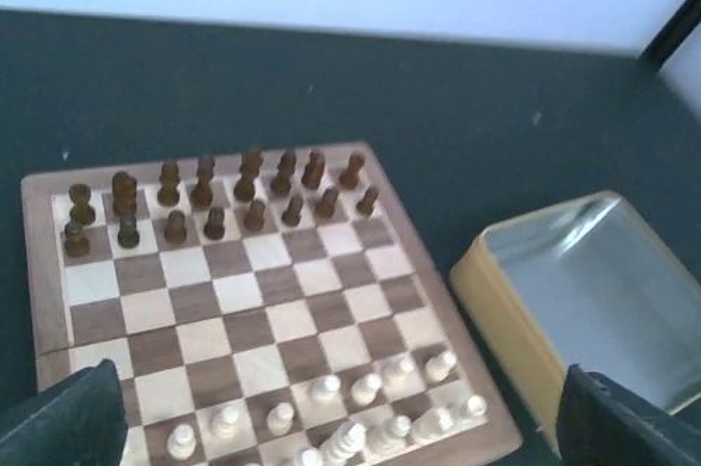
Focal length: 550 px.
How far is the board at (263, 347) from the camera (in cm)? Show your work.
Actual span: about 28.9 cm
Edge pixels: (38, 370), (464, 327)
Apparent span = sqrt((464 - 38)^2 + (370 - 327)^2) = 428 px
Distance from the camera = focal length * actual span / apparent span = 550 * 28.9 / 428 = 37.1 cm
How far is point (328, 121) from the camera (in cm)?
55.9
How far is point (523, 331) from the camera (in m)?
0.410
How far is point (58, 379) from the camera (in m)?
0.319
